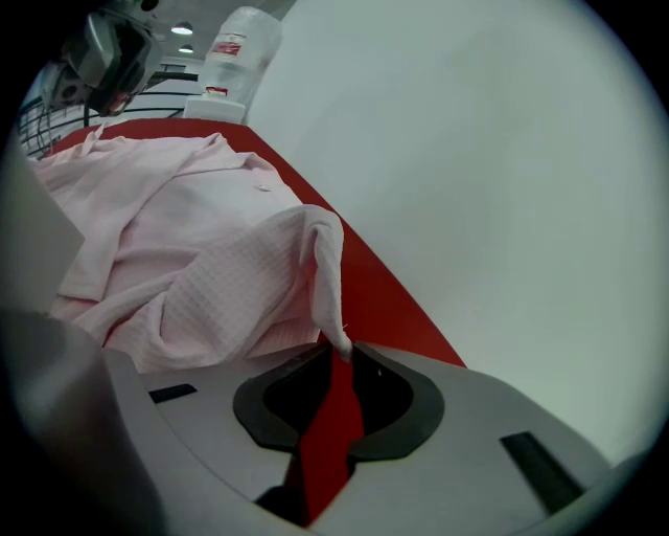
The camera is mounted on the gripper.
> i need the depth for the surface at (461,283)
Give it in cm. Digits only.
21.3
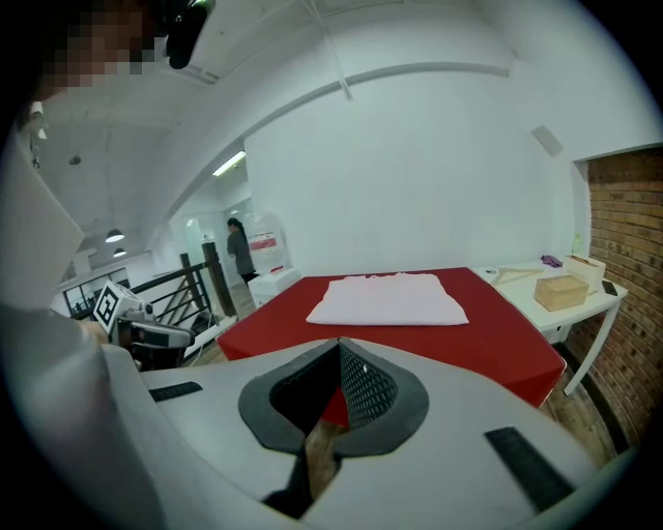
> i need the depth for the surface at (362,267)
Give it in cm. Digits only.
105.7
